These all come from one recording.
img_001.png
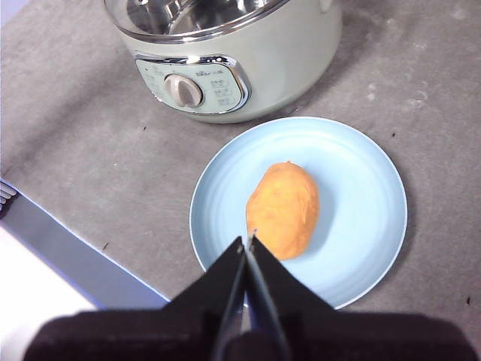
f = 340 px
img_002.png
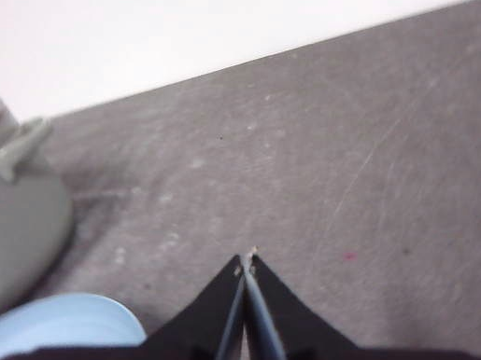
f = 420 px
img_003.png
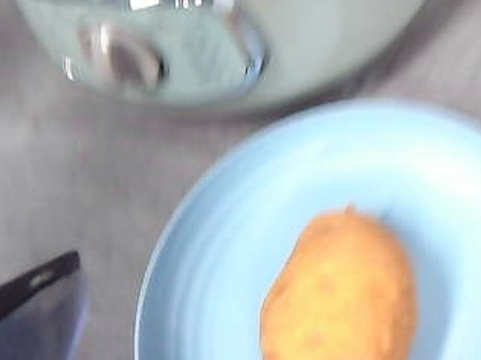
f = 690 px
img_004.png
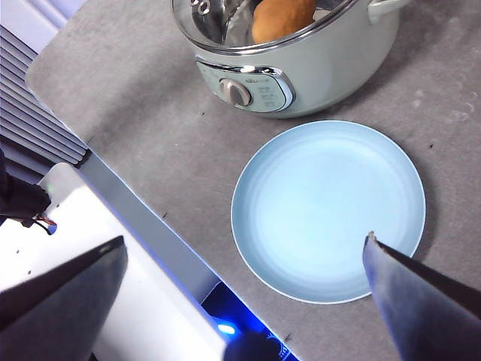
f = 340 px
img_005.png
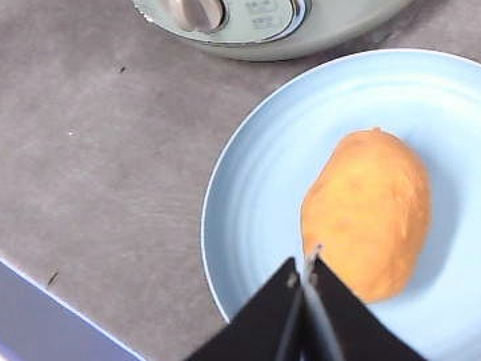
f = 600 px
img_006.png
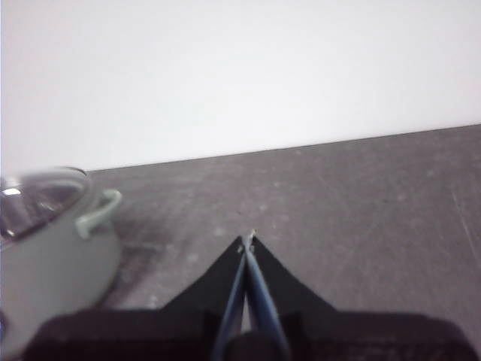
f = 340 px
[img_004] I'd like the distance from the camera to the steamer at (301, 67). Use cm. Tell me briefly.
34.1 cm.
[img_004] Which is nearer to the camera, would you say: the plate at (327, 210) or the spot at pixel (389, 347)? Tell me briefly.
Looks like the spot at pixel (389, 347).
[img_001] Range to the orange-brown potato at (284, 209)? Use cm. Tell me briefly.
Estimated at 28.6 cm.
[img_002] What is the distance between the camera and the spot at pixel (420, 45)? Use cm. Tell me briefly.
Depth: 56.5 cm.
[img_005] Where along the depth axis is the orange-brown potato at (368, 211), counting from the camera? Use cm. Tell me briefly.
Somewhere near 28.3 cm.
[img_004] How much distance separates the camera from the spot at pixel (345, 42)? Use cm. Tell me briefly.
33.2 cm from the camera.
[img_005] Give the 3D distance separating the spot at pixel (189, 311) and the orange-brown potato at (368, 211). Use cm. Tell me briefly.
The distance is about 13.1 cm.
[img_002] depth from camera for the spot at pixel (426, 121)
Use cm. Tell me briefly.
It's 40.3 cm away.
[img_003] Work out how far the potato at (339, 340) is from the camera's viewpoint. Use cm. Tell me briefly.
Close to 26.8 cm.
